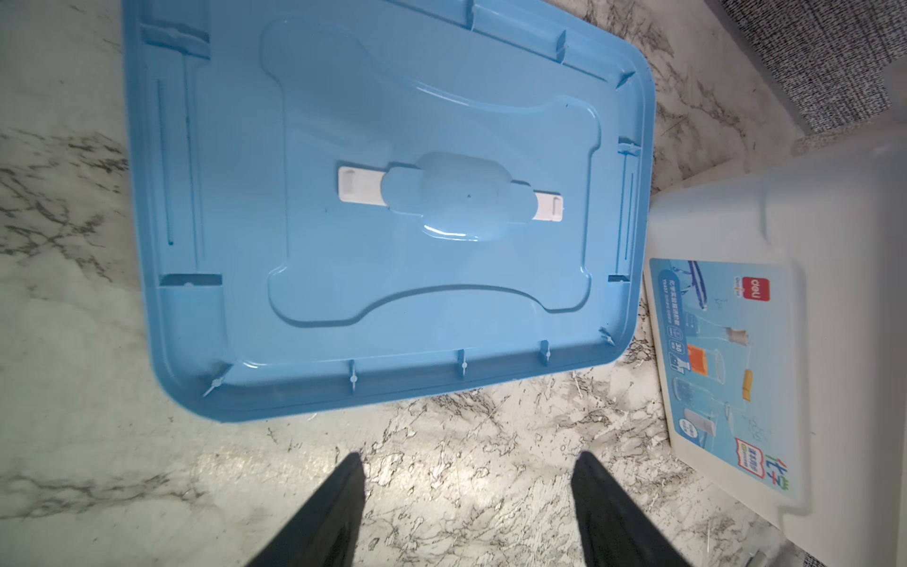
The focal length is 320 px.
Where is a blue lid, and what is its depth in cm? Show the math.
Position in the image: (392, 164)
Endpoints: (135, 210), (646, 210)
Span in pixels = 646 − 135 = 511 px
True span ≈ 34.0 cm
Depth = focal length × true span / span in pixels = 320 × 34.0 / 511 = 21.3 cm
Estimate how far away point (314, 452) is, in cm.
20.1
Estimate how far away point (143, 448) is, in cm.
16.6
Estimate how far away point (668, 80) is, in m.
0.30
